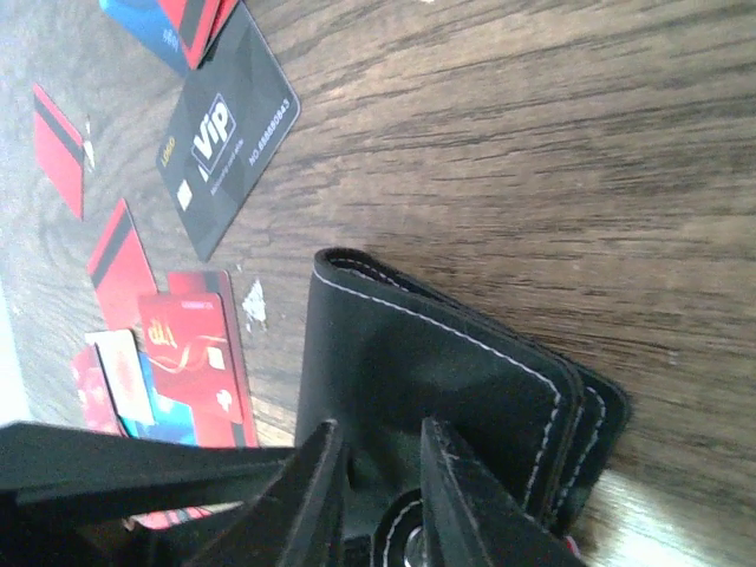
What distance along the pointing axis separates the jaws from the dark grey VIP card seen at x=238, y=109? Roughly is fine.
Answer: About 9 cm
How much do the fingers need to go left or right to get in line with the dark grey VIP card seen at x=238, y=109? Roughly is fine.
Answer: 5 cm left
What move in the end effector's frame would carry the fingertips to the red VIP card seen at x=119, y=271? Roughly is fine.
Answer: 14 cm left; 3 cm down; 16 cm forward
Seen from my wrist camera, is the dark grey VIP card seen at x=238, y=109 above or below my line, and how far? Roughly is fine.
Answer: 6 cm up
